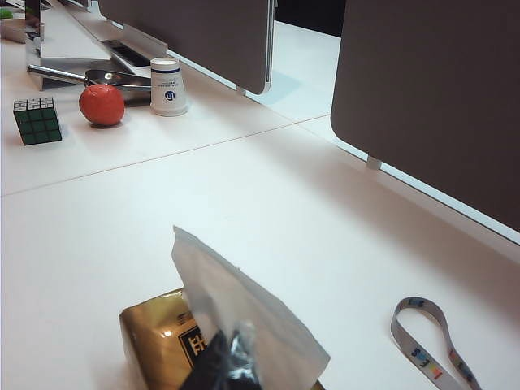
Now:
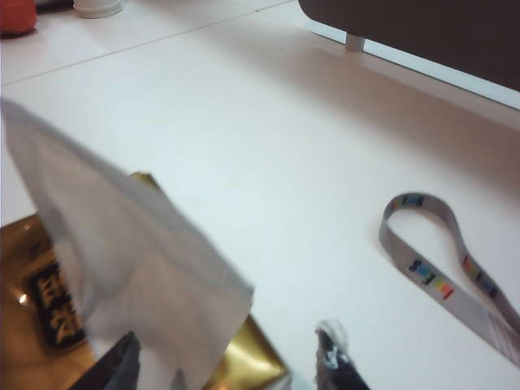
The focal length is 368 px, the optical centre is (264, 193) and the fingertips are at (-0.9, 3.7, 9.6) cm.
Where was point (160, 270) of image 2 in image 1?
[269, 339]
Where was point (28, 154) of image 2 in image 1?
[190, 261]
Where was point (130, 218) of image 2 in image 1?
[253, 307]
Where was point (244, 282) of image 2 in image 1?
[321, 351]
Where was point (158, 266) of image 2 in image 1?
[268, 339]
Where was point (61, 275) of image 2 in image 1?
[203, 336]
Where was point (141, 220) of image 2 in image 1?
[261, 309]
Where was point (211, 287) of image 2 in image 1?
[301, 354]
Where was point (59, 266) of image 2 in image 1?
[200, 330]
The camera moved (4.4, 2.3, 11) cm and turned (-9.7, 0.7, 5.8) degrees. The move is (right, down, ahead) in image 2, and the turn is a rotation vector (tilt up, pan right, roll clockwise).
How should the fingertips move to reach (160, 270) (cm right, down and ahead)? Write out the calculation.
Match in image 1: (269, 339)
Lens distortion: small
Corrected for the turn = (269, 339) rotated by (9.7, -0.7, -5.8) degrees = (275, 270)
Disparity in x = 275 - 160 = 115 px
Pixels from centre = 275 - 264 = 11 px
Depth = (focal length · move right - pixels from centre · move ahead) / disparity = (368 · 4.4 - 11 · 11) / 115 = (1619.2 - 121) / 115 = 1498.2 / 115 = 13.0 cm
Right of the camera = (x - centre x) · depth / focal length = (160 - 264) · 13.0 / 368 = -3.7 cm
Down from the camera = (y - centre y) · depth / focal length = (270 - 193) · 13.0 / 368 = 2.7 cm
Offset = (right, down, depth) - fingertips = (-3.7, 2.7, 13.0) - (-0.9, 3.7, 9.6) = (-2.8, -1.0, 3.4) cm
Would the fingertips close on that exact spot? no
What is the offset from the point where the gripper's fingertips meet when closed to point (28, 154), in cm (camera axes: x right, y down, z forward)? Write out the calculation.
Match in image 1: (190, 261)
Lens distortion: small
Corrected for the turn = (190, 261) rotated by (9.7, -0.7, -5.8) degrees = (191, 205)
Disparity in x = 191 - 28 = 163 px
Pixels from centre = 191 - 264 = -73 px
Depth = (focal length · move right - pixels from centre · move ahead) / disparity = (368 · 4.4 - (-73) · 11) / 163 = (1619.2 - (-803)) / 163 = 2422.2 / 163 = 14.9 cm
Right of the camera = (x - centre x) · depth / focal length = (28 - 264) · 14.9 / 368 = -9.6 cm
Down from the camera = (y - centre y) · depth / focal length = (154 - 193) · 14.9 / 368 = -1.6 cm
Offset = (right, down, depth) - fingertips = (-9.6, -1.6, 14.9) - (-0.9, 3.7, 9.6) = (-8.7, -5.3, 5.3) cm
Would the fingertips close on that exact spot? no
